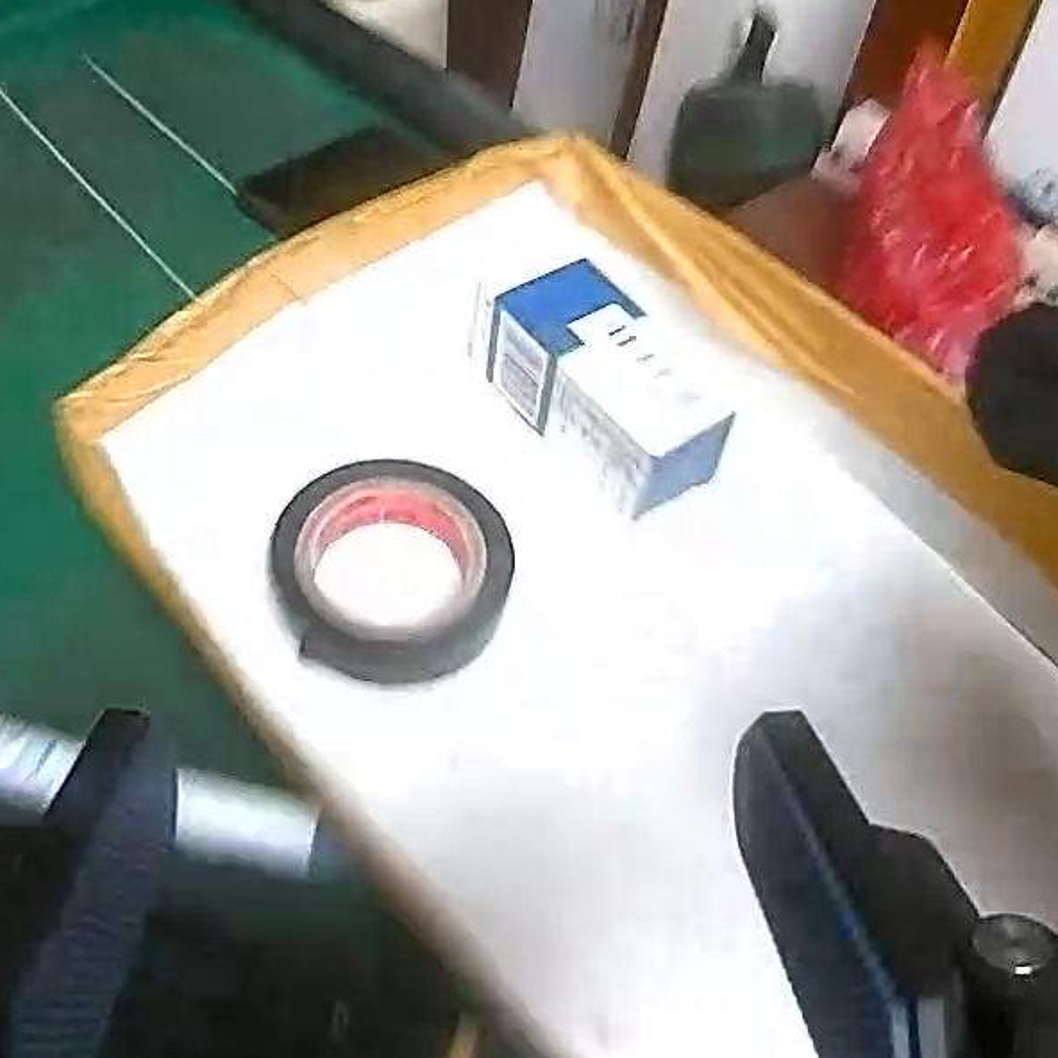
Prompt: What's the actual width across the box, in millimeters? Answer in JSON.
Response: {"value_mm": 44}

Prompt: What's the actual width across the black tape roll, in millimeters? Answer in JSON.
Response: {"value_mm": 60}

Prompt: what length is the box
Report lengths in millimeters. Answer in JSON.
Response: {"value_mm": 77}

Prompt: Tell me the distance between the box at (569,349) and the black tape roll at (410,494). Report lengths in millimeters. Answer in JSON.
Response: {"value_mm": 58}

